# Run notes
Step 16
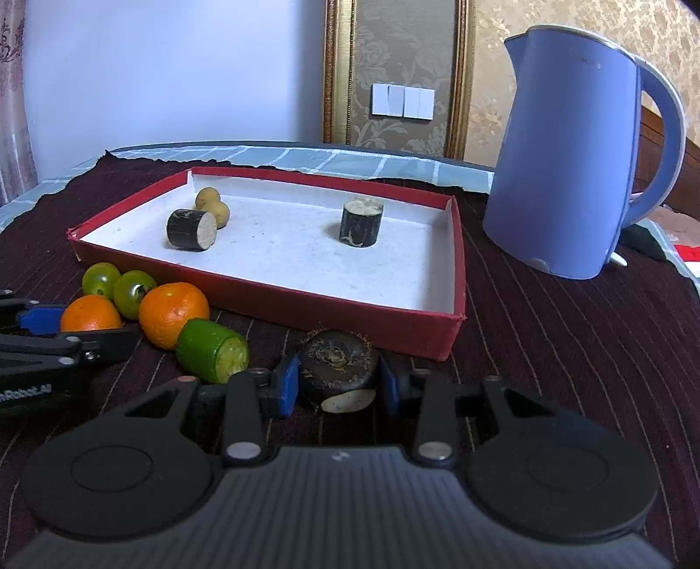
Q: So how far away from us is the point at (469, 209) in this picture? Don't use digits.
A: Thirty-seven centimetres
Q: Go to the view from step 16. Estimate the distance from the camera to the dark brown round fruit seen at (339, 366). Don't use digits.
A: Thirteen centimetres
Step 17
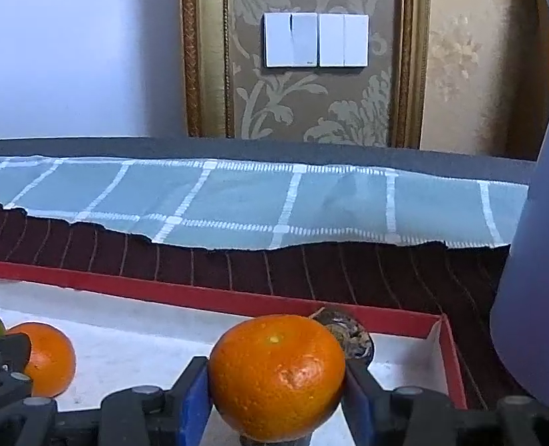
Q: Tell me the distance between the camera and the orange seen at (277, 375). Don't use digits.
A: Twelve centimetres
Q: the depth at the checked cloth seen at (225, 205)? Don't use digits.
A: Forty-four centimetres
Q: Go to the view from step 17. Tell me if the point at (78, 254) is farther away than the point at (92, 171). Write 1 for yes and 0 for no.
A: 0
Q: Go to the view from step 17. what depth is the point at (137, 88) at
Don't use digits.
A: Eighty-seven centimetres
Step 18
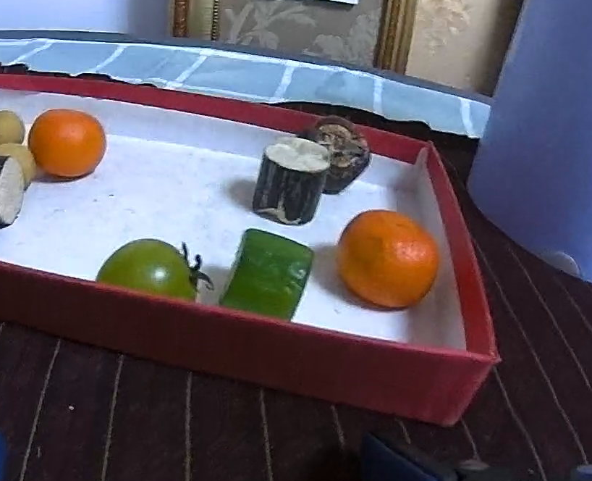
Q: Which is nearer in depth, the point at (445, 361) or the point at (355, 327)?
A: The point at (445, 361)
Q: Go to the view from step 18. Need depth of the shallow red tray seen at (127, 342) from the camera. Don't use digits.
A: Seventeen centimetres
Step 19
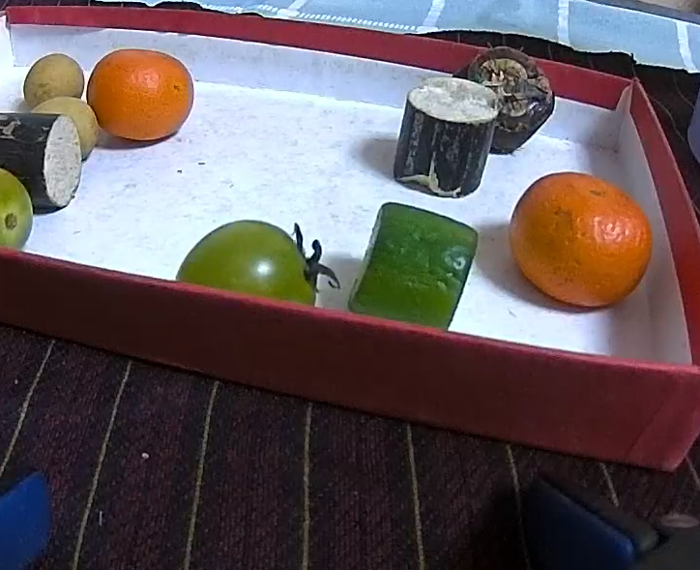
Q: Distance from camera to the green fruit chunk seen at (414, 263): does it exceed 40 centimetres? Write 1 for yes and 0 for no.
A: 0
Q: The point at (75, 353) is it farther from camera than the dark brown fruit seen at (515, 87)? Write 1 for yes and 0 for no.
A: 0
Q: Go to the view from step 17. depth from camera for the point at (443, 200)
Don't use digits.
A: Forty-three centimetres
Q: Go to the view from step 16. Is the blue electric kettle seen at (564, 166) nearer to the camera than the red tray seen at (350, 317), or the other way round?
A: The red tray
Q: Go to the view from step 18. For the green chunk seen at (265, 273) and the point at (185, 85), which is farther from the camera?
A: The point at (185, 85)
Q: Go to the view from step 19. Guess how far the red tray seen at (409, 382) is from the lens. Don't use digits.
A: Sixteen centimetres
